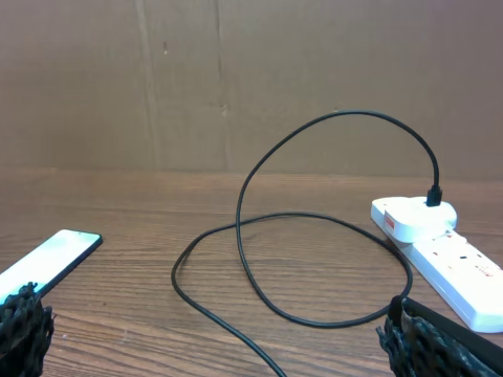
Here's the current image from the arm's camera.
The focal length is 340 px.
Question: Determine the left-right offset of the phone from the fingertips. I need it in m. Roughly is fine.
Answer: It comes to 0.22 meters to the left.

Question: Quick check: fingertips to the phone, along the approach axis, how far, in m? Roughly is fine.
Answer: Looks like 0.26 meters.

